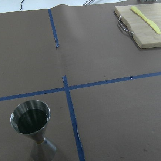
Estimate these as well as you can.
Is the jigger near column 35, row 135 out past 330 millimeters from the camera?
no
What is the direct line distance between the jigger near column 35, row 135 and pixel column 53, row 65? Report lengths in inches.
approx. 10.2 inches
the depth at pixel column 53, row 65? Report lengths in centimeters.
approx. 44.2 centimeters
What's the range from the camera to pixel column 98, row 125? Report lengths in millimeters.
approx. 332 millimeters
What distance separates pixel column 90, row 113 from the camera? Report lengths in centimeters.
approx. 34.9 centimeters
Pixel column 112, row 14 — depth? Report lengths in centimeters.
approx. 62.4 centimeters
